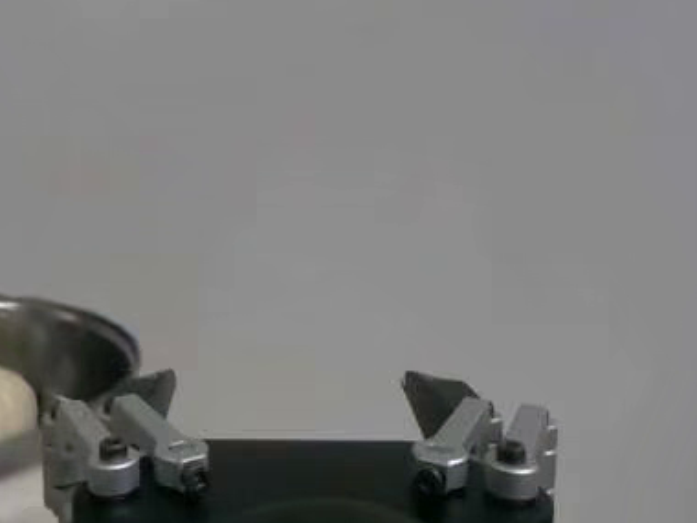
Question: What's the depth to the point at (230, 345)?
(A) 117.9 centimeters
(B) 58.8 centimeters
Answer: B

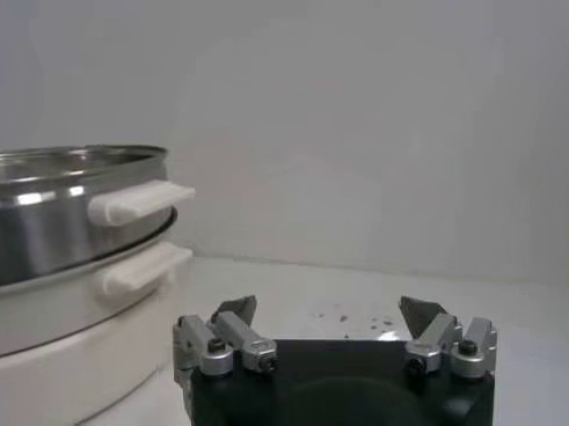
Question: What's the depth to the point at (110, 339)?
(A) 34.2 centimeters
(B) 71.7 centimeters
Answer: A

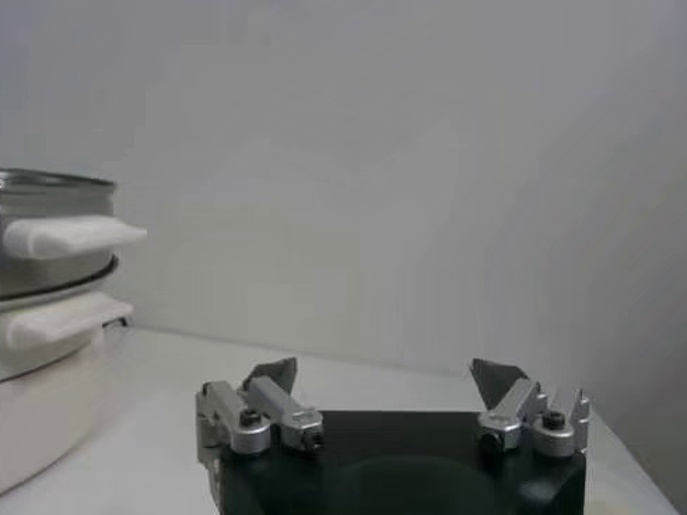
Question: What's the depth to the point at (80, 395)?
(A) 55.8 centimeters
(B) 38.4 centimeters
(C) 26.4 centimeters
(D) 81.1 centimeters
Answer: B

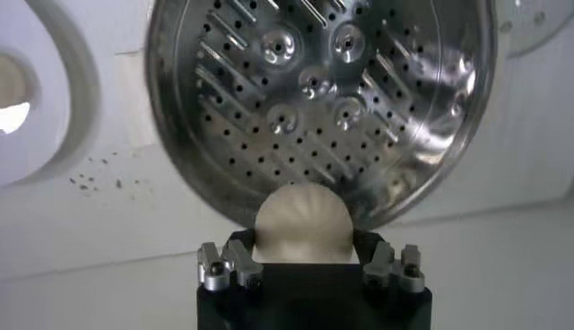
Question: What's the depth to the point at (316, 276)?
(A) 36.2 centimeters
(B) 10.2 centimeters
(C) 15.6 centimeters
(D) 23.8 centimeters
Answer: C

